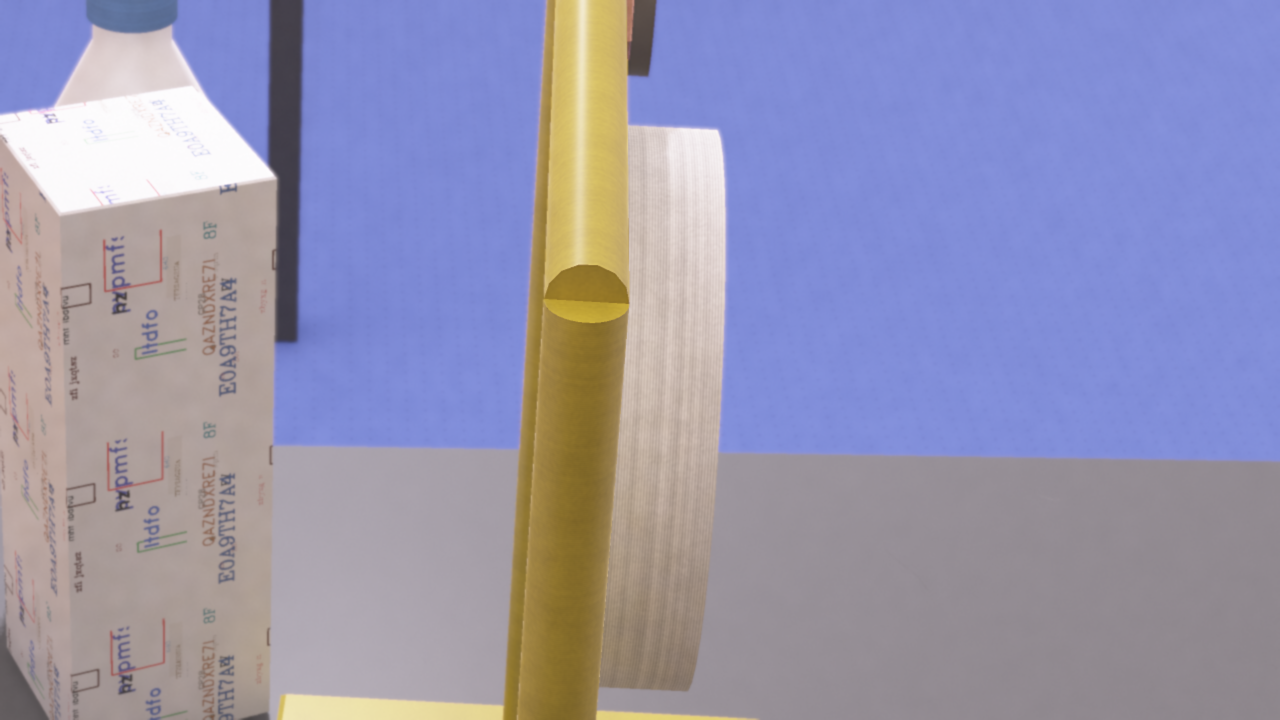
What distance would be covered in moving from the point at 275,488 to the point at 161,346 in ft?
0.71

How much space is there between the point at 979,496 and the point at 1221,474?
0.10m

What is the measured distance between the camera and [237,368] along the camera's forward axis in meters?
0.96

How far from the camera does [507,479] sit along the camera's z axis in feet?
3.82

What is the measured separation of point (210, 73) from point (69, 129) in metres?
2.72

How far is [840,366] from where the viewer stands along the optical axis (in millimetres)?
3152

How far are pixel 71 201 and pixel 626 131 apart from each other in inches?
16.26

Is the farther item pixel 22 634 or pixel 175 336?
pixel 22 634

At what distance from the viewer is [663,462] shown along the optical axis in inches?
20.43

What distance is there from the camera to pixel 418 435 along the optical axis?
2.98m

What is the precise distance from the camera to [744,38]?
12.569 ft

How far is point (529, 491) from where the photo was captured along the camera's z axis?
3.145 feet

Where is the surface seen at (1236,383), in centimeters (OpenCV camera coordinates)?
(61.1, 2.4, 317.9)

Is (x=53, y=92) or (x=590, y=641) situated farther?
(x=53, y=92)

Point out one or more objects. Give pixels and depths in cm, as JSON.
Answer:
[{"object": "box", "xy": [137, 408], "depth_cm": 94.6}]

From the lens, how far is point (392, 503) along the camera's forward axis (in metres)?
1.15

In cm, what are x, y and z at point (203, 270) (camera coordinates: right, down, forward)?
(-13.1, -2.7, 93.4)

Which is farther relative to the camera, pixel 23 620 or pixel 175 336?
pixel 23 620
